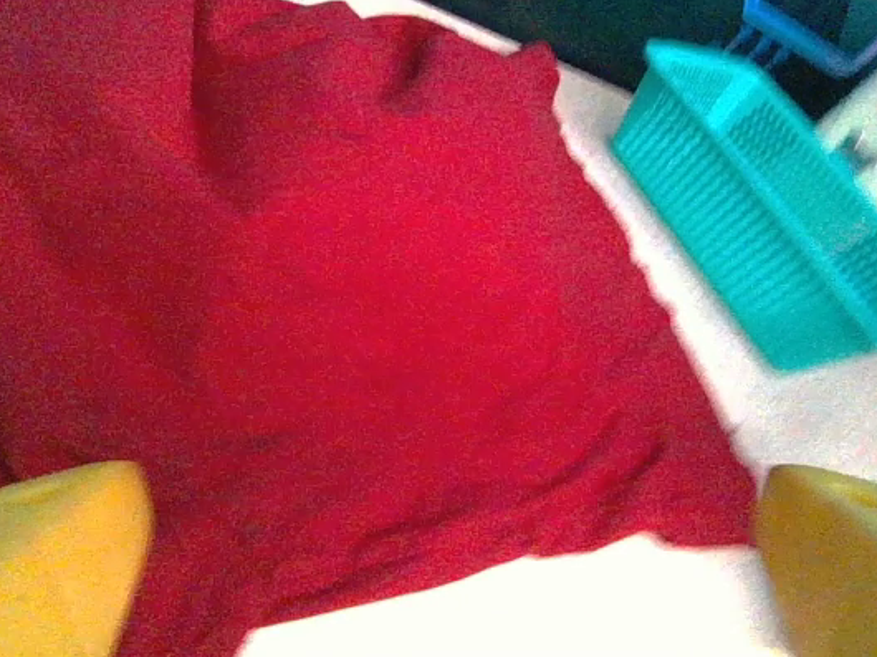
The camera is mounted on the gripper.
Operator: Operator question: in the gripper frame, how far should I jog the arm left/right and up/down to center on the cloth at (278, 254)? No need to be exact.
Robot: left: 9 cm; down: 8 cm
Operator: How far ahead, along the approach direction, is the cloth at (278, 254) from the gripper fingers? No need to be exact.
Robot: 23 cm
